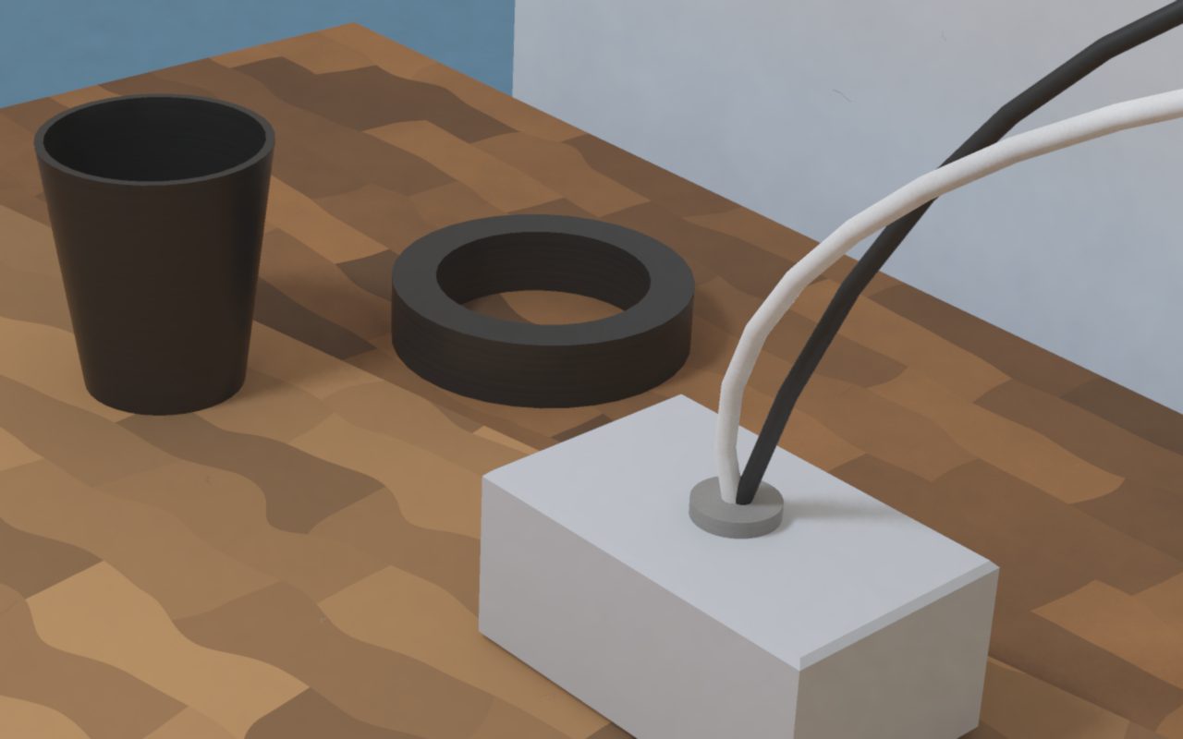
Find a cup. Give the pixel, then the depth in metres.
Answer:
(159, 243), 0.803 metres

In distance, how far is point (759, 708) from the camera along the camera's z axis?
0.646m

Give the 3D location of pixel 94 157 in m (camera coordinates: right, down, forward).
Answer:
(-0.167, -0.071, 0.852)

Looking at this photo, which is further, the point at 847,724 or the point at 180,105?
the point at 180,105

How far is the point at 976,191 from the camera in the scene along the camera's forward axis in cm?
106.8

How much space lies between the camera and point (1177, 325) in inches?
39.60

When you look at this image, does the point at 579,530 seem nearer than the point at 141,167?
Yes

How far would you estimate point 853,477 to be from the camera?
828mm

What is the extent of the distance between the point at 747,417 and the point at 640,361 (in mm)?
41

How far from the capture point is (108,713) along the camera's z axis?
693 mm

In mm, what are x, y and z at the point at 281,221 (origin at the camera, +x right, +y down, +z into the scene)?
(-120, -58, 987)

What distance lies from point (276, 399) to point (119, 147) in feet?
0.330

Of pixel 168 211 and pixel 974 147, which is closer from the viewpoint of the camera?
pixel 974 147

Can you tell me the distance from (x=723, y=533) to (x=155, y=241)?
228 mm

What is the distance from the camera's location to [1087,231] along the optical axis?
1.028 m

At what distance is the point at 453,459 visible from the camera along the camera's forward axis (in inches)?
32.43

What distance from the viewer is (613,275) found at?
0.928m
